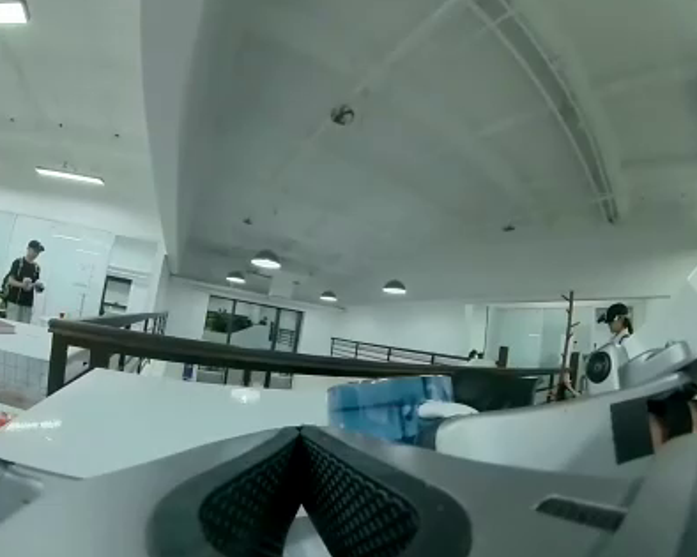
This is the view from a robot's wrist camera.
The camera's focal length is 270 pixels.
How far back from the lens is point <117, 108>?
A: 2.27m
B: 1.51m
A

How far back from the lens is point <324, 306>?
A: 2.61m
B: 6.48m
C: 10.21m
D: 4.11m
B

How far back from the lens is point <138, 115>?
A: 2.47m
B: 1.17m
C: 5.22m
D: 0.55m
A

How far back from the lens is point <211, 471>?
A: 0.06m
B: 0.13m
A

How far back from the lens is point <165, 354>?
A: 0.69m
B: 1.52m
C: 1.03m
A

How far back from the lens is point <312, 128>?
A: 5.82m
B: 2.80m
B

